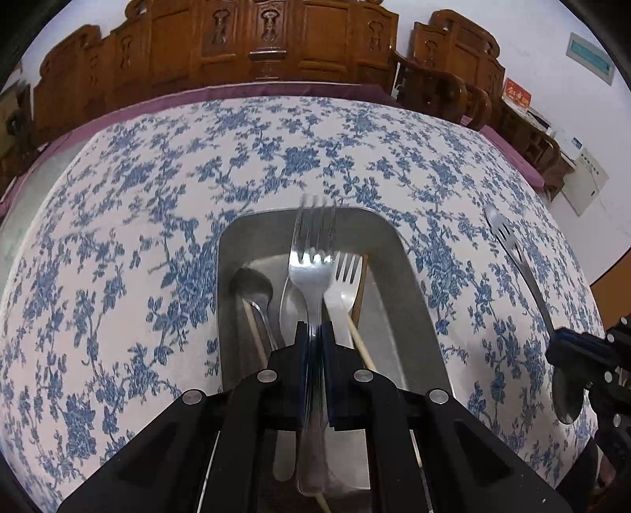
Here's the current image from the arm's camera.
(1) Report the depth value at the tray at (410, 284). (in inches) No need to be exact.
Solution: 6
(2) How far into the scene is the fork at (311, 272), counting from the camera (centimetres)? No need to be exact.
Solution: 14
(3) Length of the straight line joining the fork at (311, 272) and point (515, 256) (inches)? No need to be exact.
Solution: 12
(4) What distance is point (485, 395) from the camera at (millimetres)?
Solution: 156
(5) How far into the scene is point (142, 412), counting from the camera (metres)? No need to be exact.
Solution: 0.12
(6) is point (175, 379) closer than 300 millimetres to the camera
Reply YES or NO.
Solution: YES
